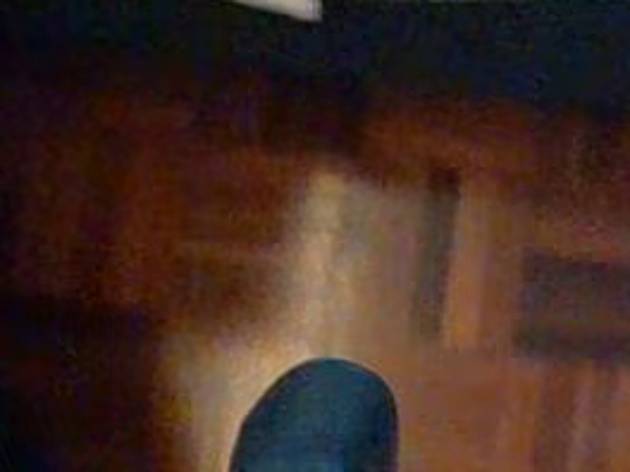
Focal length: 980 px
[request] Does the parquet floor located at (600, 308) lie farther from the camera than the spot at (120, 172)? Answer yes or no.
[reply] no
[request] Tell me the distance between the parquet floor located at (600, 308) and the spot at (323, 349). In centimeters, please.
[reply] 20.5 centimeters
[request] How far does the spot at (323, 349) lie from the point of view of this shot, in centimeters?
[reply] 71.3 centimeters
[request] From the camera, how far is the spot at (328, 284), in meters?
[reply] 0.719 meters
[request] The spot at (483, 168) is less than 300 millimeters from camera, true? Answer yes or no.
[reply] no
